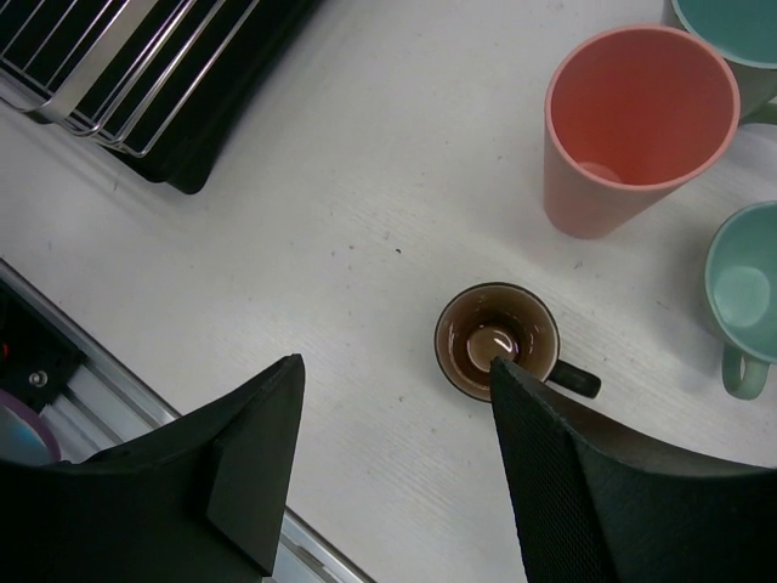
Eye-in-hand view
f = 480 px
**Question:** Would a rightward swipe starting at the brown cup at (492, 321), as seen by the camera, head toward the teal mug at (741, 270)? Return JSON.
**Answer:** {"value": "yes"}

**Question:** If the gripper's lateral error is its position minus the teal mug's, with leftward positive in the camera view, is that error negative or positive? Return JSON.
**Answer:** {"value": "positive"}

**Question:** Is the gripper's left side, from the camera's view, the side facing the brown cup at (492, 321)? Return JSON.
**Answer:** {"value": "no"}

**Question:** If this image were a map with north pointing down, which of the teal mug or the orange cup at (644, 100) would lie further north? Return JSON.
**Answer:** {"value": "the teal mug"}

